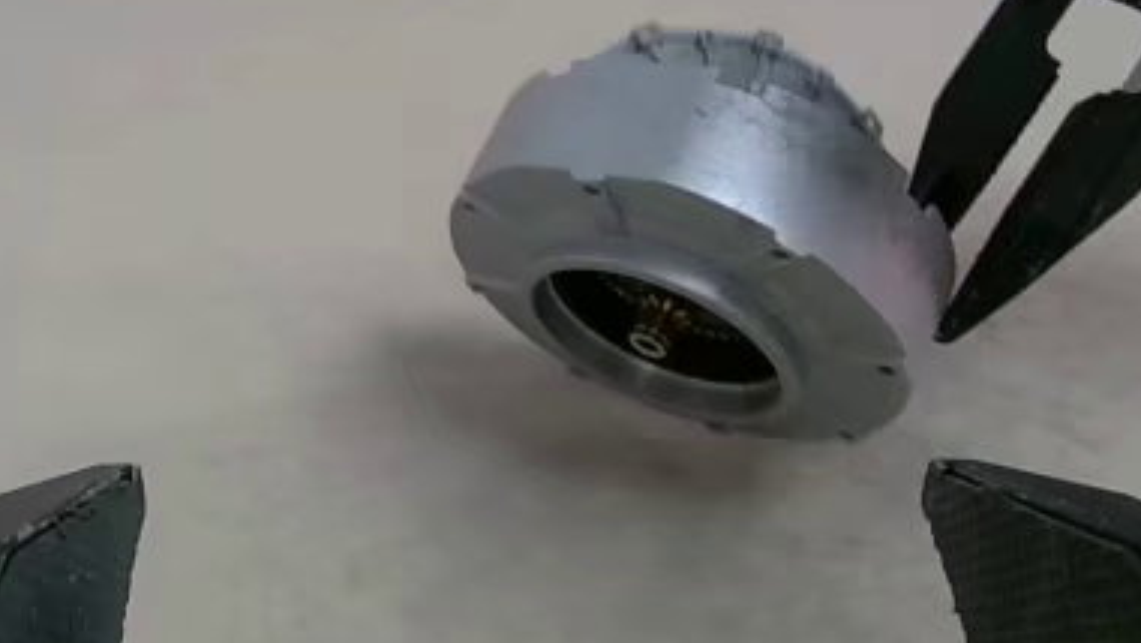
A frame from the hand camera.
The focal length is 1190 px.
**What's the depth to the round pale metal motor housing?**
Roughly 18.9cm

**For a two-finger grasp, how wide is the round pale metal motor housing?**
Roughly 8.3cm

